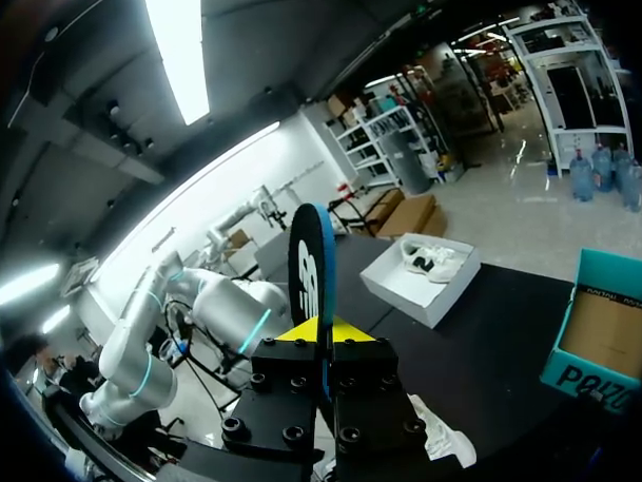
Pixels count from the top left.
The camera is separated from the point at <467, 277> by 2.0 ft.
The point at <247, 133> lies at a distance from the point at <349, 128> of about 7.7 ft.
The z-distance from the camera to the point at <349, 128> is 15.2 ft.
